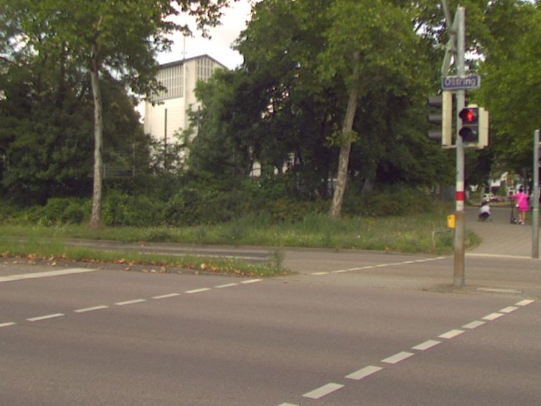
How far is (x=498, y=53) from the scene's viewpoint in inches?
970

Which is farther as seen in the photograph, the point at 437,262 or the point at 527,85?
the point at 527,85

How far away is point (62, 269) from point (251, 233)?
368 inches

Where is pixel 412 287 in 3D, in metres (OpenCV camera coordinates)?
(2.17, 1.27, 11.55)

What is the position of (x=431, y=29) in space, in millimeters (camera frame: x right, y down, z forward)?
(5289, -5608, 24437)

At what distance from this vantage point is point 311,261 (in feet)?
57.8

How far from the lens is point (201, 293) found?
1042 cm

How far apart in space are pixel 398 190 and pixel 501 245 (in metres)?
14.6

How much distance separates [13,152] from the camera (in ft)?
113

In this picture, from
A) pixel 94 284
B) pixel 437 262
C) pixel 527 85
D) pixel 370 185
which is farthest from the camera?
pixel 370 185

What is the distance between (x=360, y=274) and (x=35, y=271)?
609 centimetres

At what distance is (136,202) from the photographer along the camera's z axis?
2965 cm

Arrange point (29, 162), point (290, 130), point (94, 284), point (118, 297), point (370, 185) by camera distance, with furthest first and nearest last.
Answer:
point (370, 185) > point (290, 130) > point (29, 162) > point (94, 284) > point (118, 297)

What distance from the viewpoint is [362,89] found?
26.2 m

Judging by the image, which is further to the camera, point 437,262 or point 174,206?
point 174,206

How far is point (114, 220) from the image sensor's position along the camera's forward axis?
1129 inches

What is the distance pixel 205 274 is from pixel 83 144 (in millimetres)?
18937

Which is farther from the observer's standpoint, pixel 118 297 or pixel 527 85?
pixel 527 85

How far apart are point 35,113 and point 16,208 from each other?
430 centimetres

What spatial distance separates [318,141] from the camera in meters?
35.1

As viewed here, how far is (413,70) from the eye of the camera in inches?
971

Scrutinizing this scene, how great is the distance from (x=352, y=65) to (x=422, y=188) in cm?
1794

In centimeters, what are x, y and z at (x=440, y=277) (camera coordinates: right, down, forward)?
(309, 133, 1368)
